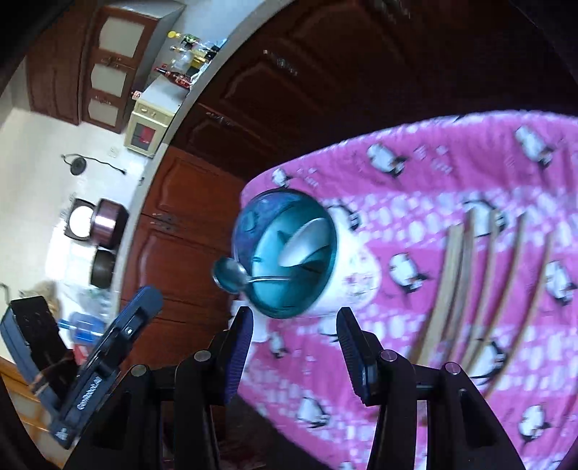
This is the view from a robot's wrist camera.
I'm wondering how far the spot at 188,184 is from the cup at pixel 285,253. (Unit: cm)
111.1
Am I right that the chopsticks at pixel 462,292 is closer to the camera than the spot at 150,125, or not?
yes
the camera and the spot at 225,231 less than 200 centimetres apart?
yes
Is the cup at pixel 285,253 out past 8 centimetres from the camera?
yes
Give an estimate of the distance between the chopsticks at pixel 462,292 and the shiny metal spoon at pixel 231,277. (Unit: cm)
23.3
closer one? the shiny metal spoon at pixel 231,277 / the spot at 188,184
shiny metal spoon at pixel 231,277
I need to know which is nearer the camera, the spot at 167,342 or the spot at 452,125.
spot at 452,125
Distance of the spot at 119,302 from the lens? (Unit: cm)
79.4
